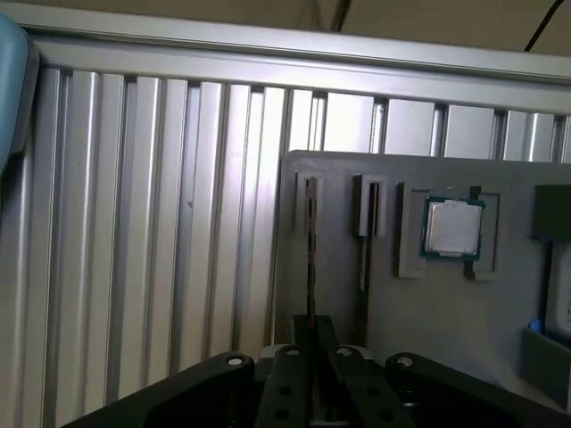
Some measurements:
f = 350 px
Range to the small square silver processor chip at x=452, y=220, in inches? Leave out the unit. 8.2
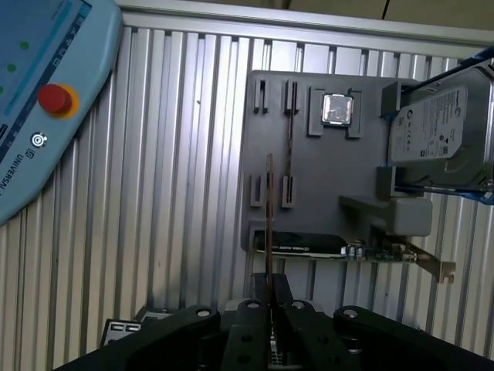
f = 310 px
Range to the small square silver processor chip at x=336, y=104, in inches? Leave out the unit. 13.7
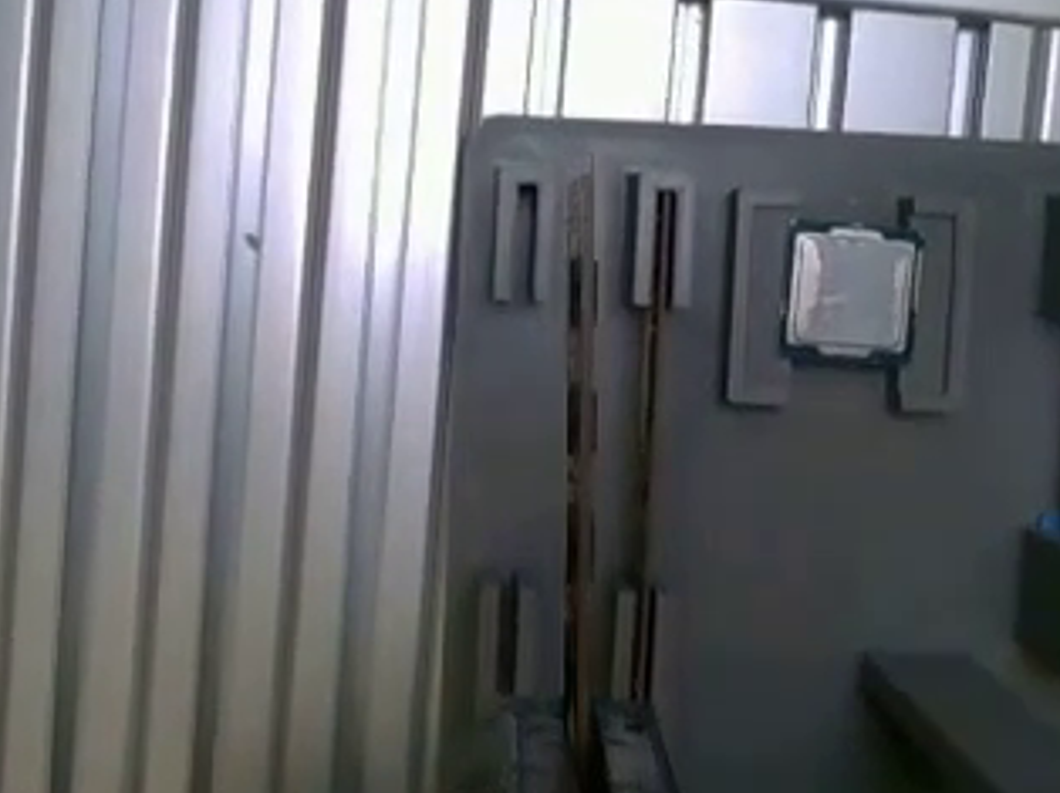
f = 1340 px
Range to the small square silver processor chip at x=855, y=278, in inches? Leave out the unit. 13.9
